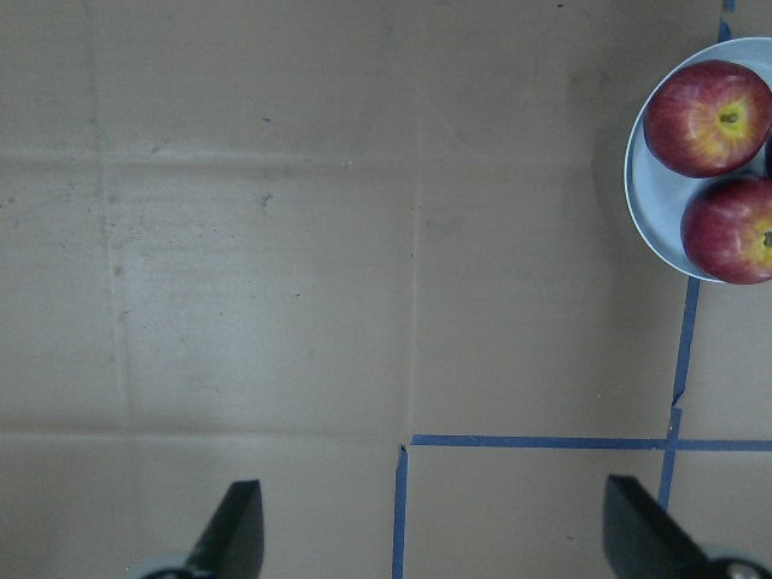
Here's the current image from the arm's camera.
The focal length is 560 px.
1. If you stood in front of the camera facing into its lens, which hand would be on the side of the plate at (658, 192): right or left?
left
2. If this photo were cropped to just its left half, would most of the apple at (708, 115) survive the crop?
no
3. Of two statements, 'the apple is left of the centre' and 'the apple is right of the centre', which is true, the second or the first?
the second
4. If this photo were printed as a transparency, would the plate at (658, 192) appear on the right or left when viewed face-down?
left
